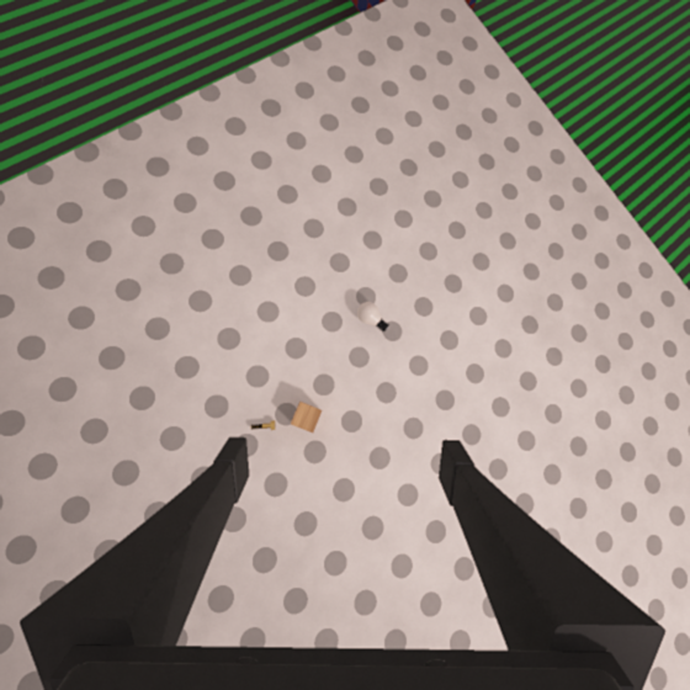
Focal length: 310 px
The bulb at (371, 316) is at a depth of 15 in.
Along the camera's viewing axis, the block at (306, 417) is 14 in out.
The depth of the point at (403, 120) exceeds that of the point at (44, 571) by 5 in.
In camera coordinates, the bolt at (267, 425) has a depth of 14 in.
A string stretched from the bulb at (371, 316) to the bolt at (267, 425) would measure 7 in.
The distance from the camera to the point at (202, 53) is 42 in.
